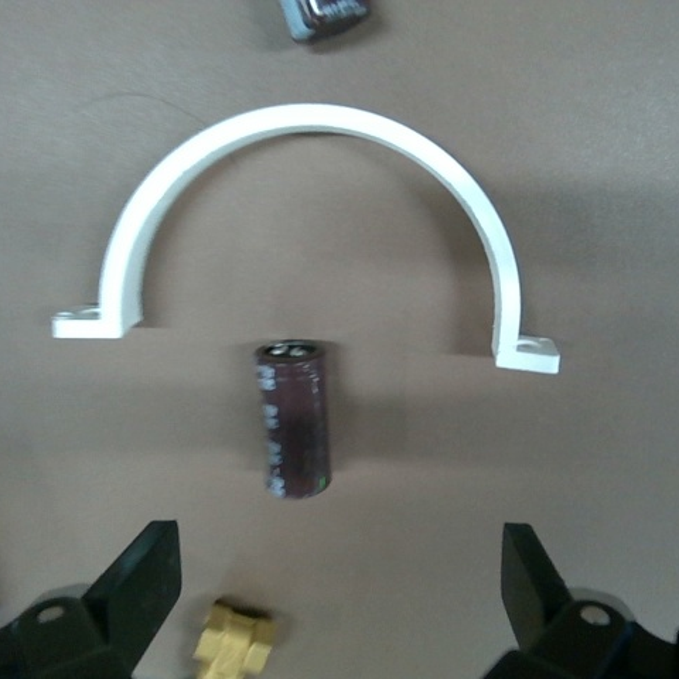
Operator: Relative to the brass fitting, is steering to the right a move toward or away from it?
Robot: away from
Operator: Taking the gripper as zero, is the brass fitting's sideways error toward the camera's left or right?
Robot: left
